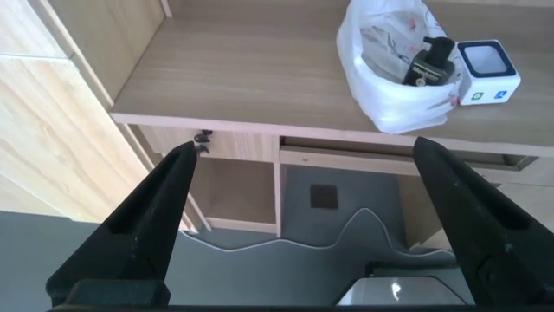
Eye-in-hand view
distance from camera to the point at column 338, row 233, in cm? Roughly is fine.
around 111 centimeters
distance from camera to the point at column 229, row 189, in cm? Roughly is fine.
around 108 centimeters
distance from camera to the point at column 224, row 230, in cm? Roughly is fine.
around 112 centimeters
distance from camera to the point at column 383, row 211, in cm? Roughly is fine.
around 116 centimeters
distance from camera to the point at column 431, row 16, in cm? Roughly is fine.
around 54 centimeters
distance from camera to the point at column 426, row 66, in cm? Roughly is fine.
around 46 centimeters
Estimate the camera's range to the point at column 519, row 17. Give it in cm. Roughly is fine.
around 70 centimeters
